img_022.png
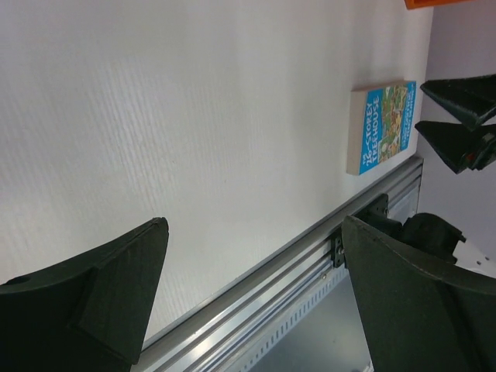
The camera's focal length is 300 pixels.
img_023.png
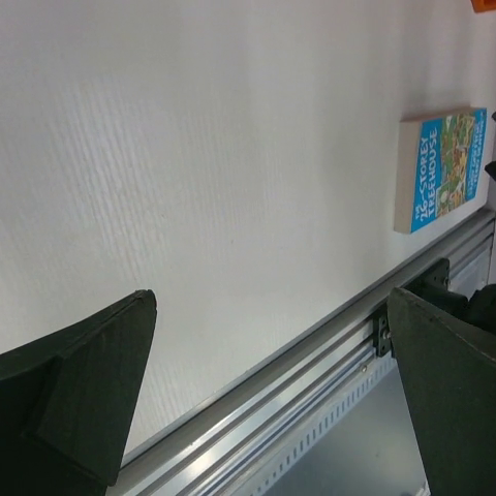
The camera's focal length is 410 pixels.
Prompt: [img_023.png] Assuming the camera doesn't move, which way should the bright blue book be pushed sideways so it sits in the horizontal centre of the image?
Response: left

